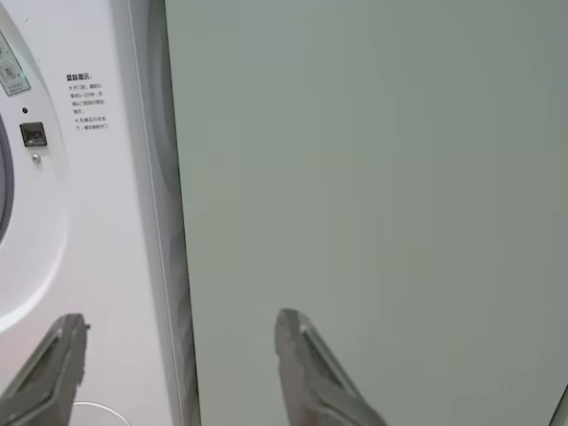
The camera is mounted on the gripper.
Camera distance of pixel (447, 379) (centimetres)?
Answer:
56.3 cm
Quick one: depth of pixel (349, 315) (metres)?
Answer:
0.514 m
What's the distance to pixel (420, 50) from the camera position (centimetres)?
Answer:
40.5 cm
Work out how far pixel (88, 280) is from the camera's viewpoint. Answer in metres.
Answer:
0.465 m
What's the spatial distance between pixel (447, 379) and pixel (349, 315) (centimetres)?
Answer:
14.7 cm
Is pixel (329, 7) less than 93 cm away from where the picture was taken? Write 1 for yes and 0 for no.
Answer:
1
